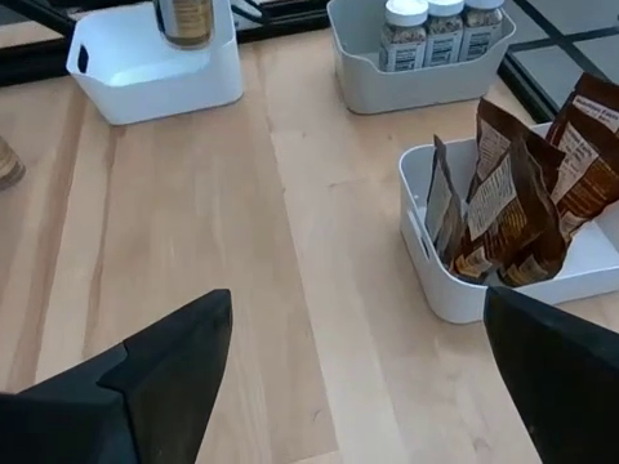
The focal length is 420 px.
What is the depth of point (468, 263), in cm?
33.2
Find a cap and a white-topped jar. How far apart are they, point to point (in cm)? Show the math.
Cap: pixel (399, 18), depth ≈ 43.5 cm
White-topped jar: pixel (479, 27), depth ≈ 46.0 cm
Gap in the image plane ≈ 9.4 cm
Depth gap = 46.0 - 43.5 = 2.5 cm
Distance = sqrt(gap in the image plane^2 + depth gap^2) = sqrt(9.4^2 + 2.5^2) = 9.7 cm
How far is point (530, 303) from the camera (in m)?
0.09
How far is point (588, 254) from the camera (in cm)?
36.8
